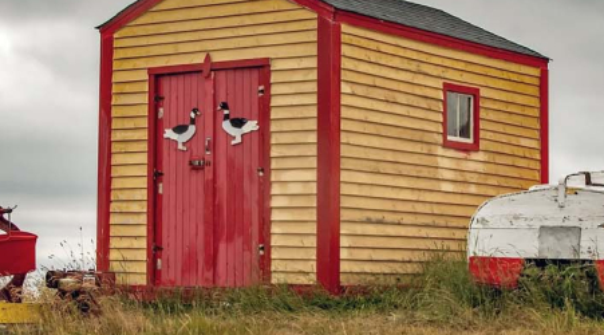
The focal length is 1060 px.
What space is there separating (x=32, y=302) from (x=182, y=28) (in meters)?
4.05

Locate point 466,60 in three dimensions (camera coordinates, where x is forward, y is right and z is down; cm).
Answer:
(1383, 213, -138)

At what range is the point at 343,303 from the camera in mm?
11342

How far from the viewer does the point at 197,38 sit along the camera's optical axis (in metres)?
12.7

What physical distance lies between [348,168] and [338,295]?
1.44 meters

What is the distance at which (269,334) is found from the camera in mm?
8879

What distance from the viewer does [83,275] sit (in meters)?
10.4

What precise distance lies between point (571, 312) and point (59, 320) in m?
4.55

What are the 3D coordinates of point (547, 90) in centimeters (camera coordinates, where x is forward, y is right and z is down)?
(1500, 344, -108)

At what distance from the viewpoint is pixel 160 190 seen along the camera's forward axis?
41.6 feet

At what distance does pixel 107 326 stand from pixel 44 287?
3095 millimetres

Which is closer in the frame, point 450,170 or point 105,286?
point 105,286

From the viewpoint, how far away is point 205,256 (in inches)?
484

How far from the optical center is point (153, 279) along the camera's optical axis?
41.2 ft

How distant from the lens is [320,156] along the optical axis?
11.8m

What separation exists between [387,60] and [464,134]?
1.73m

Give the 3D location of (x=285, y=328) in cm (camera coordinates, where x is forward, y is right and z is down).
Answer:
(957, -15, 147)

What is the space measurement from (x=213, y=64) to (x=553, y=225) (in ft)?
15.4

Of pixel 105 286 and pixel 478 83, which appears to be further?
pixel 478 83

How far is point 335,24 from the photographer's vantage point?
1198 centimetres
